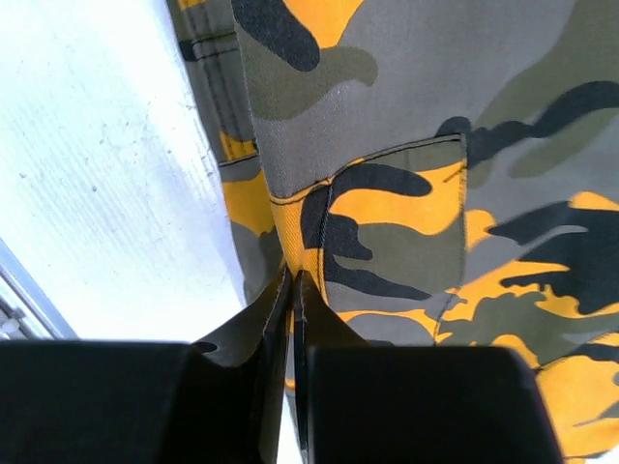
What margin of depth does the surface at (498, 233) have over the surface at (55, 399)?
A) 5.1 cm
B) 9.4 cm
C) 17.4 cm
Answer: C)
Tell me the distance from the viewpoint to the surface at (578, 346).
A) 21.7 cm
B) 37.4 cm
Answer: A)
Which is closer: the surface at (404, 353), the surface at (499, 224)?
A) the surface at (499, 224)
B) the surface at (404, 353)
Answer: B)
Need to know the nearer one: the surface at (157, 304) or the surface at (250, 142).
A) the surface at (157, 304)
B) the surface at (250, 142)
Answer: B)
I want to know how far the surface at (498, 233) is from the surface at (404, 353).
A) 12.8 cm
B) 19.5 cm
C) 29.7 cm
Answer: B)
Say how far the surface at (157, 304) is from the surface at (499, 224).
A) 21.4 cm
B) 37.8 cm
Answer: A)
